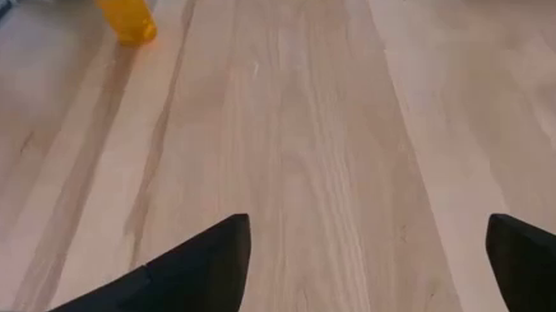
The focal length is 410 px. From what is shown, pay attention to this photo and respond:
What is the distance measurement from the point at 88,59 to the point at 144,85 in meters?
0.089

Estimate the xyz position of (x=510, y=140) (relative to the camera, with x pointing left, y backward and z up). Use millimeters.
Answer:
(-163, -270, 11)

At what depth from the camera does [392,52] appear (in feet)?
1.164

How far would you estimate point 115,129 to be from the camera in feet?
1.159

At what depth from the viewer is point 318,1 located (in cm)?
43.1

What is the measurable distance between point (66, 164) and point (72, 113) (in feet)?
0.202

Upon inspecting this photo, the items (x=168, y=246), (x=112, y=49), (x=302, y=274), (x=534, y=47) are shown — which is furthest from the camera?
(x=112, y=49)

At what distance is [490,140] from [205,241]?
248 millimetres

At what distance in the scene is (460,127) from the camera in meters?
0.286

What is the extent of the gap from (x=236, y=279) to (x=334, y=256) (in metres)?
0.156

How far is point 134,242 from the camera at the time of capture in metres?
0.277

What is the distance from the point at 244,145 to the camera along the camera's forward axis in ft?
1.033

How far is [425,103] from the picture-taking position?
30.8 cm

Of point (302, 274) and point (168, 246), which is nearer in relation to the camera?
point (302, 274)

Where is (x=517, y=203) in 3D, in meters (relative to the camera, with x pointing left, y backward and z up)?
(-0.148, -0.239, -0.029)

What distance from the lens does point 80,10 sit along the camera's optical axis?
505mm

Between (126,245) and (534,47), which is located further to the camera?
(534,47)

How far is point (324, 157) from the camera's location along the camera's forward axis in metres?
0.293

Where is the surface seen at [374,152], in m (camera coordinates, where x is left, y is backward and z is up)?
(-0.069, -0.287, 0.003)

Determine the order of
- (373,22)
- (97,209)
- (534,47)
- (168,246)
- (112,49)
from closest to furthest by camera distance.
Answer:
(168,246) < (97,209) < (534,47) < (373,22) < (112,49)

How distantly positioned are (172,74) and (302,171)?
0.174 m

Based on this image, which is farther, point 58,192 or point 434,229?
point 58,192

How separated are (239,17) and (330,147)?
0.211m
